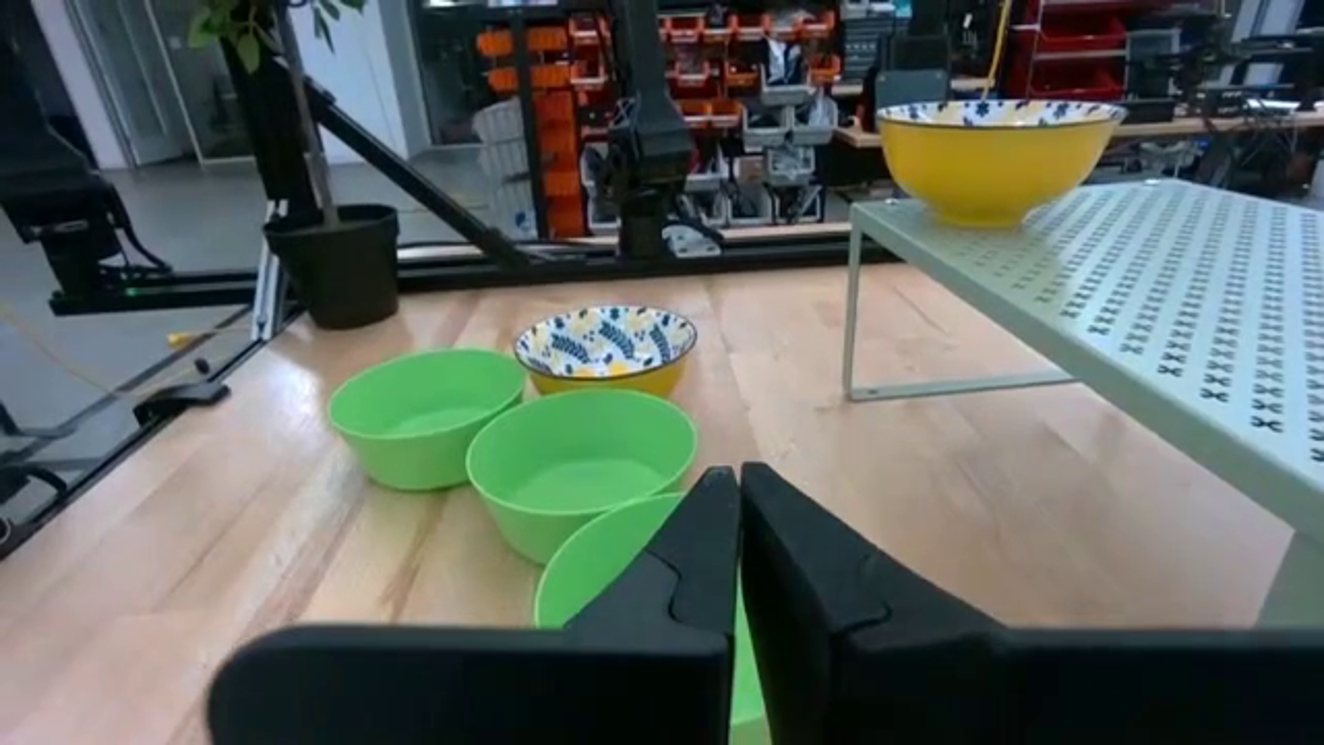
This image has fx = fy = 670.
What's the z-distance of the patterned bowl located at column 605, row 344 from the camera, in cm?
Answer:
50.1
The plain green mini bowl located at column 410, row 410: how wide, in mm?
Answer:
96
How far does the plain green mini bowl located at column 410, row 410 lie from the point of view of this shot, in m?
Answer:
0.464
